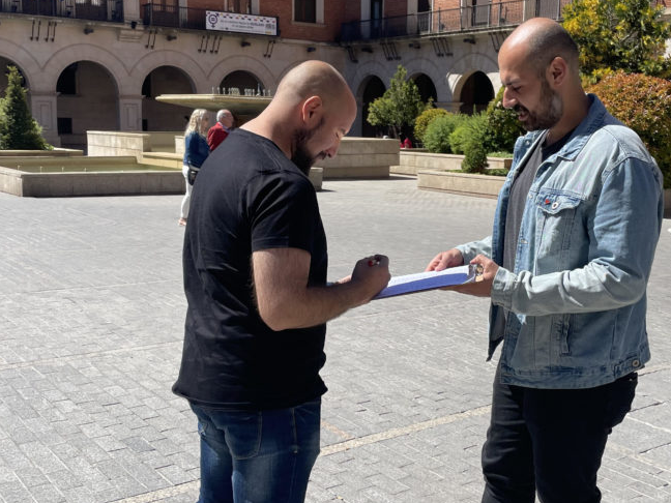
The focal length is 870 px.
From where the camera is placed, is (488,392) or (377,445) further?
(488,392)

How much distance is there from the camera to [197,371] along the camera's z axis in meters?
2.21

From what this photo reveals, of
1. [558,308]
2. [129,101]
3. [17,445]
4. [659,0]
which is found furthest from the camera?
[129,101]

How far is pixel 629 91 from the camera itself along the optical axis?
47.3 ft

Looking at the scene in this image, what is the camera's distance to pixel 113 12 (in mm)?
32850

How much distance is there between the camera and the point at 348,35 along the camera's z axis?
3777 centimetres

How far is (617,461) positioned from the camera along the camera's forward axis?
3978 mm

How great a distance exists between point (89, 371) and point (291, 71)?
353 cm

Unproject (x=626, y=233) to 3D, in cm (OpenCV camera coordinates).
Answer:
(77, -5, 224)

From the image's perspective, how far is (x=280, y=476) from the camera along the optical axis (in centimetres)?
219

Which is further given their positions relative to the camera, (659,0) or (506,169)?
(659,0)

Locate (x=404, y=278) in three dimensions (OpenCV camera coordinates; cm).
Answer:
(18, 7, 223)

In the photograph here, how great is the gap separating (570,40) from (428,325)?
434 centimetres

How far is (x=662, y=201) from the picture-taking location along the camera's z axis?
7.69 feet

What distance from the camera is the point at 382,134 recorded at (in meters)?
33.8

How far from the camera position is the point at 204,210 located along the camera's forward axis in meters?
2.12

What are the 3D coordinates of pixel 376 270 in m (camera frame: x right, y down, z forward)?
(0.11, 0.05, 2.22)

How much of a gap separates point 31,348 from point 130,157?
17266 millimetres

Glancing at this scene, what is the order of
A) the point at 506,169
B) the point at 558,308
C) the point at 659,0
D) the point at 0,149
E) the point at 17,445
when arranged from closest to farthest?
1. the point at 558,308
2. the point at 17,445
3. the point at 506,169
4. the point at 0,149
5. the point at 659,0

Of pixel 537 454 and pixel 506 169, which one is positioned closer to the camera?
pixel 537 454

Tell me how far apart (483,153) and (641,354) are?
1632cm

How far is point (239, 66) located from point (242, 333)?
3463 centimetres

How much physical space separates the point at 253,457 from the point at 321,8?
37.2 meters
